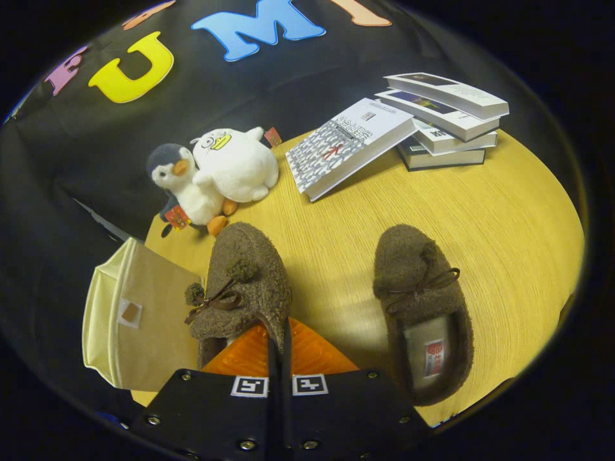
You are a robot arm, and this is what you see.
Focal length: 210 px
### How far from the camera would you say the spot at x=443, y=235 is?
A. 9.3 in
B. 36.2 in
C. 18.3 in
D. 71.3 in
A. 9.3 in

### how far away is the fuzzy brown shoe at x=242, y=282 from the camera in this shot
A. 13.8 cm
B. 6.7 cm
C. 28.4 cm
A. 13.8 cm

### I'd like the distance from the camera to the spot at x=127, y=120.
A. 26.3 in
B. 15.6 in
B. 15.6 in

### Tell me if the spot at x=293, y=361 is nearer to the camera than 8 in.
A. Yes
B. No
A. Yes

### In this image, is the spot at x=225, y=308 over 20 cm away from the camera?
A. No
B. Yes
A. No

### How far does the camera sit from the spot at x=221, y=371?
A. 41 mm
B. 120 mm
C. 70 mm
C. 70 mm

